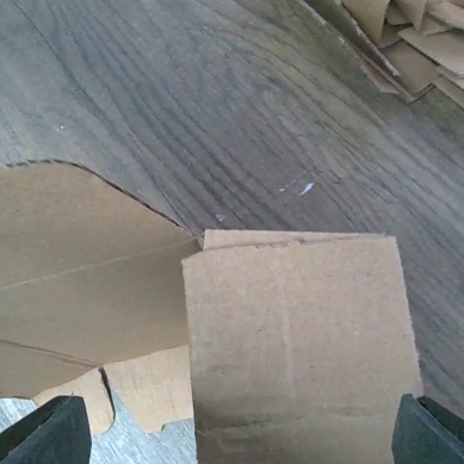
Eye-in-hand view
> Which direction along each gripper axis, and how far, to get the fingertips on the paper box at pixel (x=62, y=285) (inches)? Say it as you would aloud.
Two inches left / zero inches up / two inches forward
